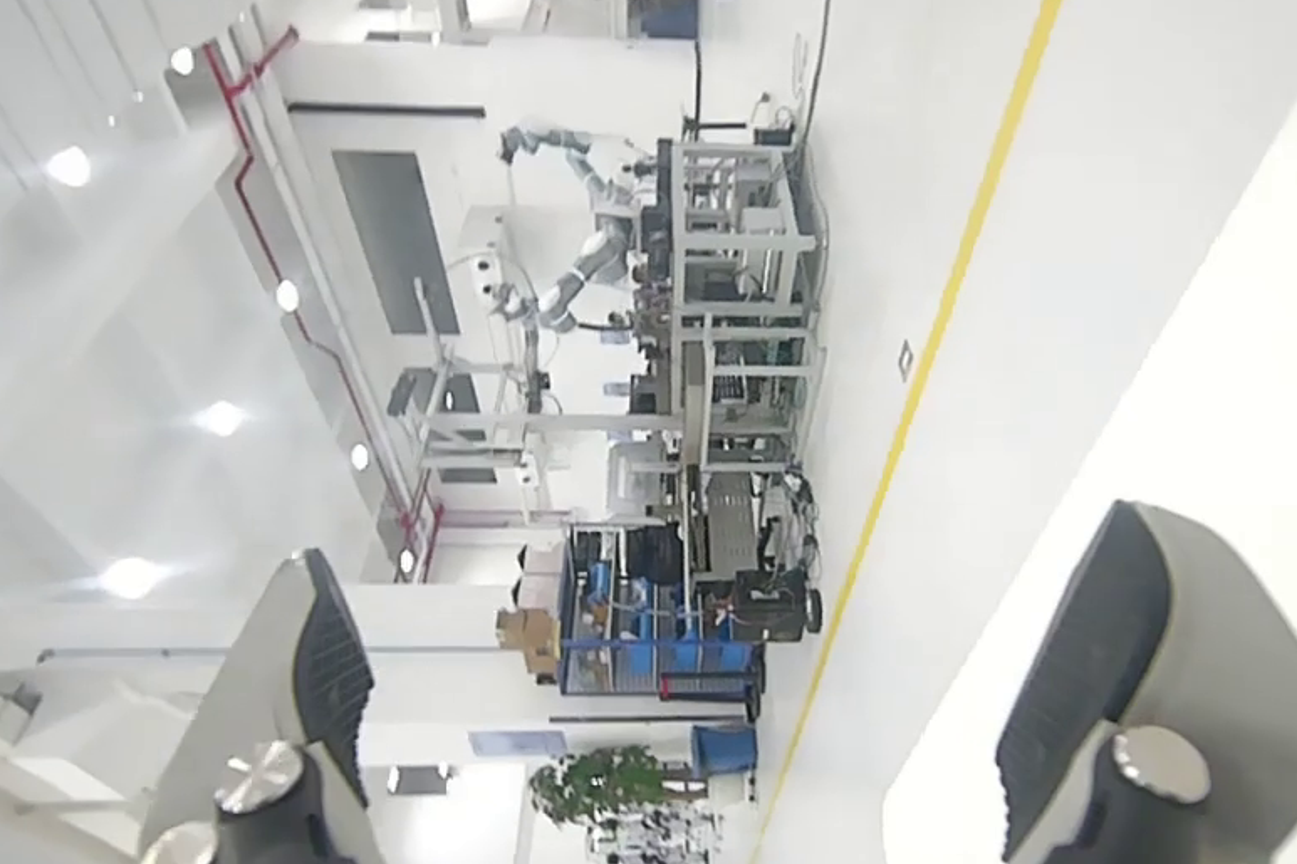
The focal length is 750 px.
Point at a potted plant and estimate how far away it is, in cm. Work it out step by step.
Position in the image: (601, 782)
Endpoints: (534, 801), (661, 769)
Apparent size = √((661 − 534)² + (801 − 769)²) = 131 px
Real size ≈ 105.2 cm
Depth = focal length × real size ÷ apparent size = 750 × 105.2 ÷ 131 = 602.3 cm
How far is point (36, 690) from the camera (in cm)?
461.7
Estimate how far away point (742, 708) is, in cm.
604.8
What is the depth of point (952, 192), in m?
2.325
